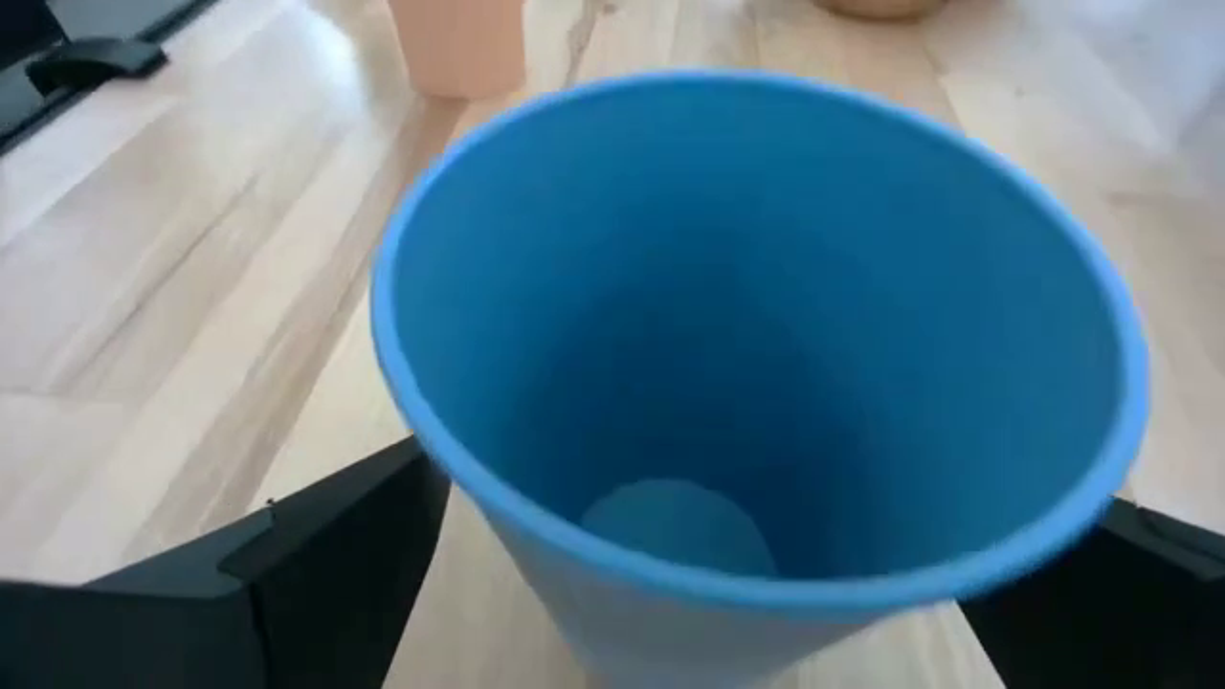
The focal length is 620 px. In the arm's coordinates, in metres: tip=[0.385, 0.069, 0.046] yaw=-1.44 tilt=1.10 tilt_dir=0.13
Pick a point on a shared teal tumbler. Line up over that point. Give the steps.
Shared teal tumbler: pixel (758, 341)
Where the gripper would land: (660, 571)
Gap right in the picture ≈ 0.017 m
Gap up in the picture ≈ 0.023 m
Picture right, in the arm's axes = (cos(yaw), sin(yaw)) = (cos(-1.44), sin(-1.44)) = (0.130, -0.991)
Picture up, in the arm's axes = (-sin(yaw), cos(yaw)) = (0.991, 0.130)
Move = gap right × picture right + gap up × picture up = 0.017 × (0.130, -0.991) + 0.023 × (0.991, 0.130) = (0.025, -0.014) m
Goal = tip + move = (0.385, 0.069) + (0.025, -0.014) = (0.410, 0.055) m
Distance to move = √(0.025² + (-0.014)²) = 0.029 m
Lined up to begin with (within 0.02 m)? 0.029 ≥ 0.02, so no
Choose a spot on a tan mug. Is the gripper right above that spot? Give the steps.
Tan mug: pixel (462, 35)
Where the gripper would land: (660, 571)
Gap right in the picture ≈ -0.080 m
Gap up in the picture ≈ 0.230 m
Picture right, in the arm's axes = (cos(yaw), sin(yaw)) = (cos(-1.44), sin(-1.44)) = (0.130, -0.991)
Picture up, in the arm's axes = (-sin(yaw), cos(yaw)) = (0.991, 0.130)
Move = gap right × picture right + gap up × picture up = -0.080 × (0.130, -0.991) + 0.230 × (0.991, 0.130) = (0.218, 0.109) m
Goal = tip + move = (0.385, 0.069) + (0.218, 0.109) = (0.603, 0.178) m
Distance to move = √(0.218² + 0.109²) = 0.244 m
Lined up (within 0.02 m)? 0.244 ≥ 0.02, so no
